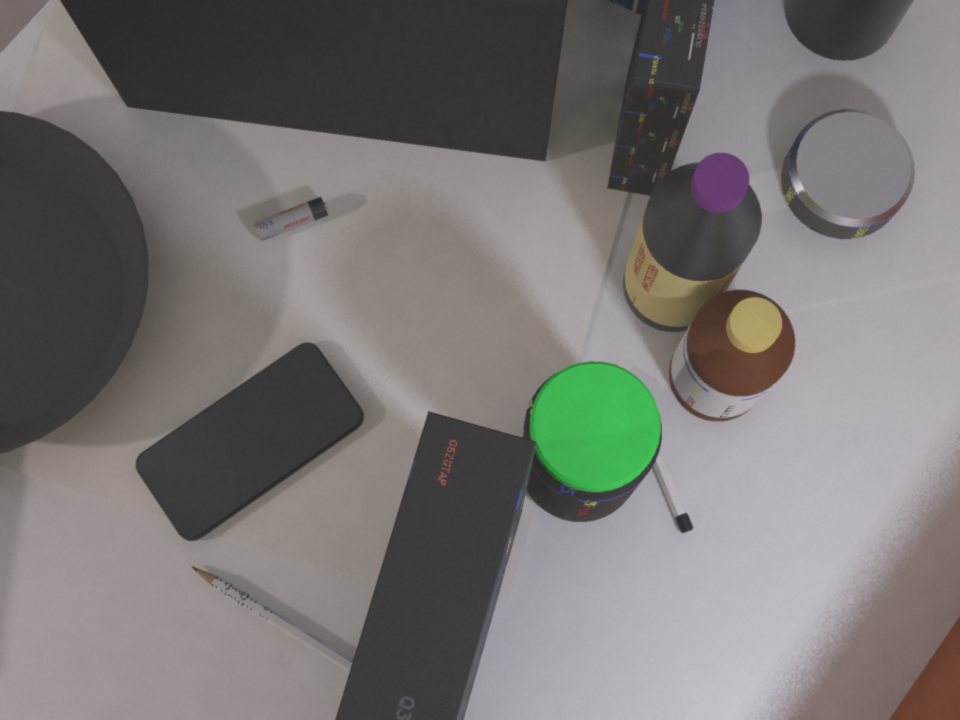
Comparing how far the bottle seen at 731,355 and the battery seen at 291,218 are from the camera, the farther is the battery.
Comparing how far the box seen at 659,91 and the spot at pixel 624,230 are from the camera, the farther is the spot at pixel 624,230.
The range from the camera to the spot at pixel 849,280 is 92.0 centimeters.
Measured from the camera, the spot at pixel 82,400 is 86.2 centimeters away.
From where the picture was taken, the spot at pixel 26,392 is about 89.8 centimeters away.
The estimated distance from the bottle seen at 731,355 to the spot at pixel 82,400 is 41.2 centimeters.
